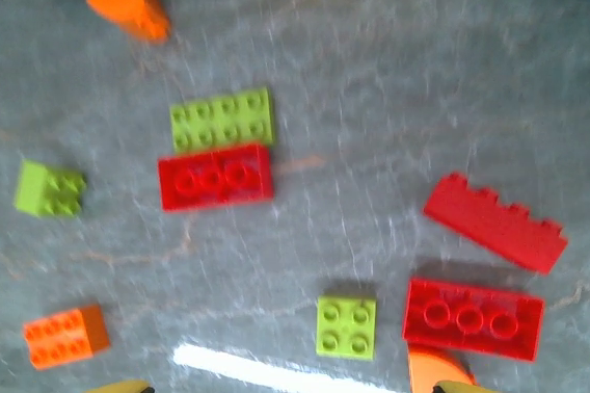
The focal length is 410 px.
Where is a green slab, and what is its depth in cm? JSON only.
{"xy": [49, 191], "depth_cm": 25.3}
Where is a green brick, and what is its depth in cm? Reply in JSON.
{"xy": [346, 319], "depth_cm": 22.1}
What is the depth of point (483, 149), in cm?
21.8
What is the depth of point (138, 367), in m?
0.275
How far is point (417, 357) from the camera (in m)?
0.201
